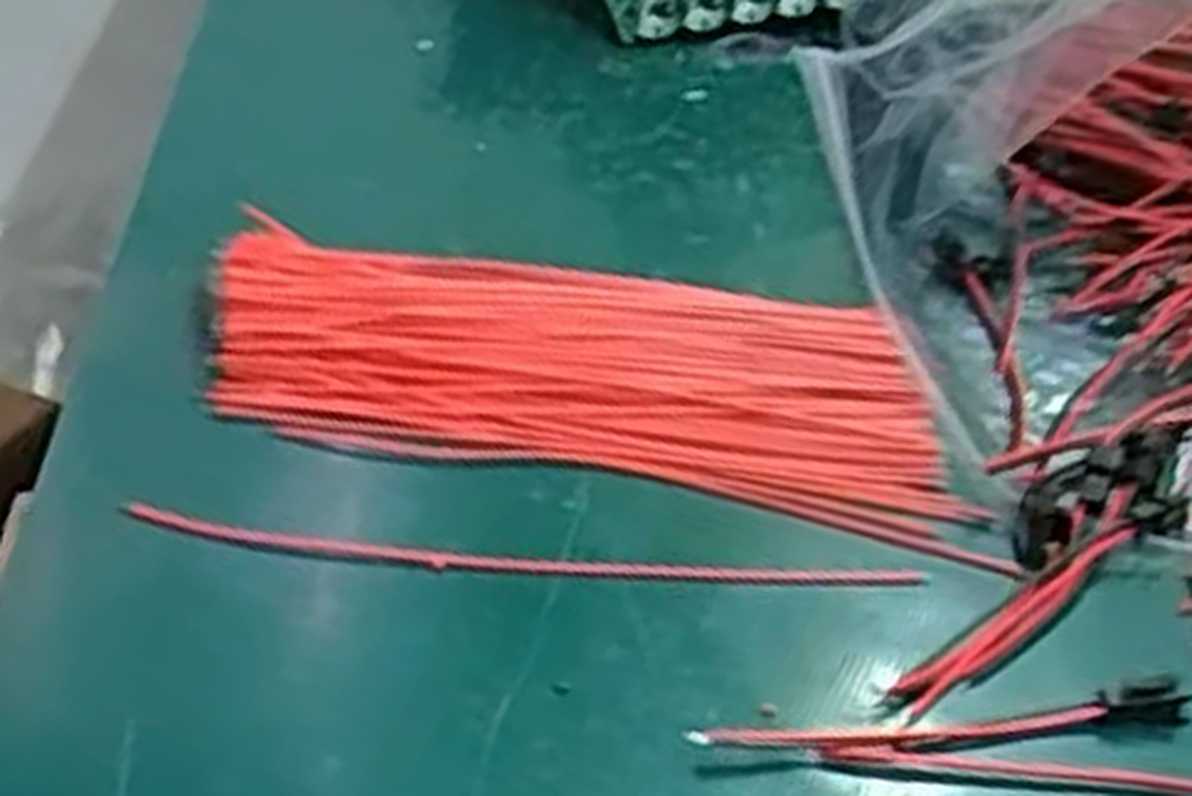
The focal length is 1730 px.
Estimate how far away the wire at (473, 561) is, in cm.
37.6
